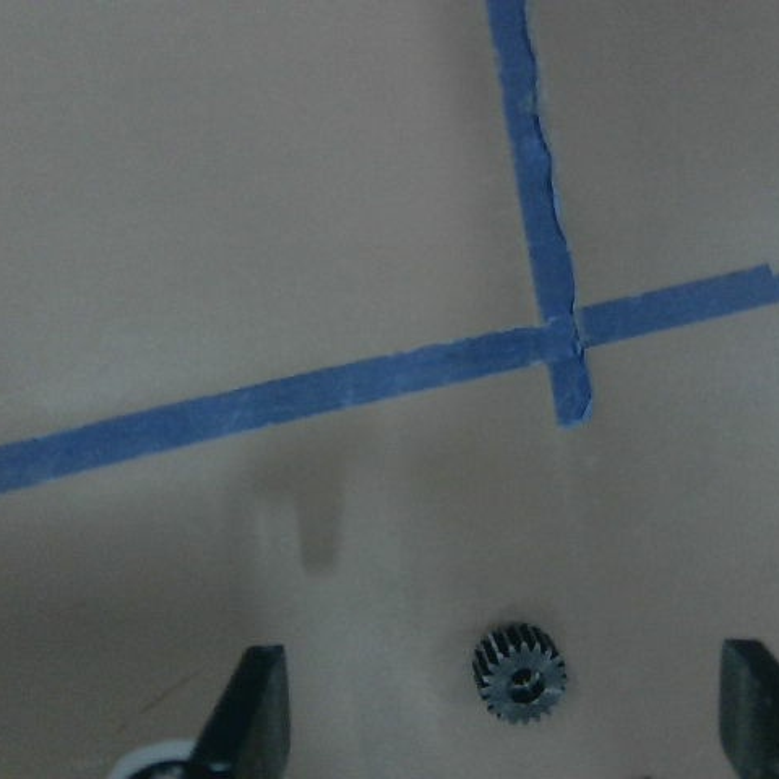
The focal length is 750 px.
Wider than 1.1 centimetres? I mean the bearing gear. yes
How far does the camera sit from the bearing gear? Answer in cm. 18.3
